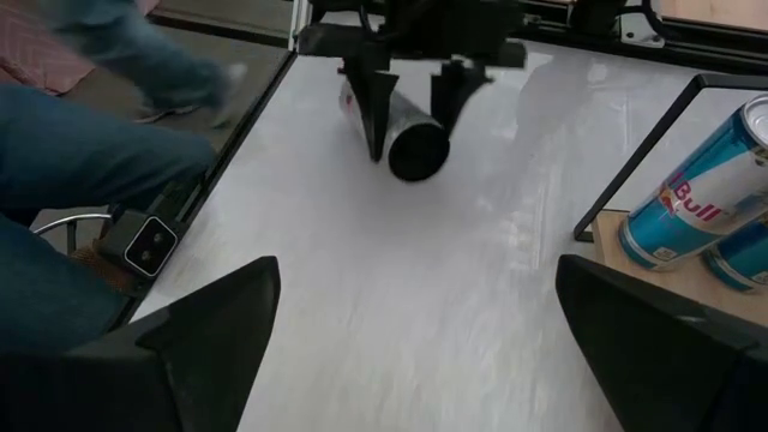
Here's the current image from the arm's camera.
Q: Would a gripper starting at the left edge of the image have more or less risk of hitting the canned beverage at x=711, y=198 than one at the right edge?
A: less
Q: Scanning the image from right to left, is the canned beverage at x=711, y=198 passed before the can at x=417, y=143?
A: yes
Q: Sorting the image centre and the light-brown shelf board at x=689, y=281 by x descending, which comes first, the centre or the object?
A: the object
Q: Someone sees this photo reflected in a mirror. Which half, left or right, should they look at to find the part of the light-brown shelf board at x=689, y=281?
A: left
